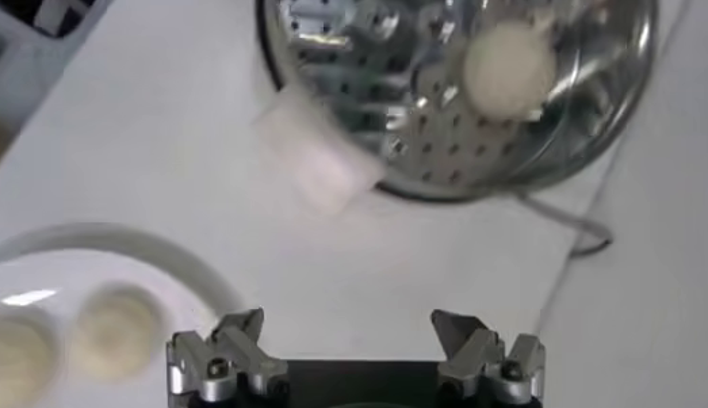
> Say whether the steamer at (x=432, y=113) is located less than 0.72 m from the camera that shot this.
yes
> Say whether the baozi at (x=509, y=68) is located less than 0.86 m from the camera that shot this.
yes
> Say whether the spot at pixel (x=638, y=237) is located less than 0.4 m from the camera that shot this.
no
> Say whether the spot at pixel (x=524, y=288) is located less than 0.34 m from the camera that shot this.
no
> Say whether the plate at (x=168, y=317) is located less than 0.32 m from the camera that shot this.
no
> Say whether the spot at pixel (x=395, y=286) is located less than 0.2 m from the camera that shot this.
no
